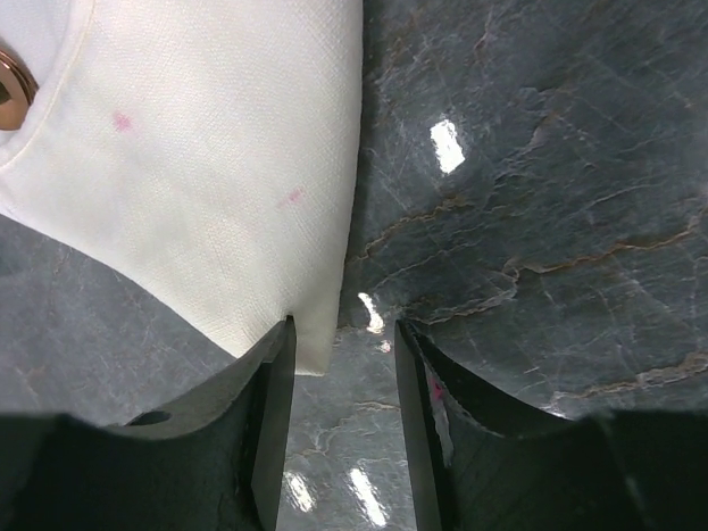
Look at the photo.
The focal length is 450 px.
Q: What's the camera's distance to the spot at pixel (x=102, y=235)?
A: 0.195 meters
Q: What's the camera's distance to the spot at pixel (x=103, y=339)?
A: 0.278 meters
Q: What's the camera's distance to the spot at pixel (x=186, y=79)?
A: 0.144 meters
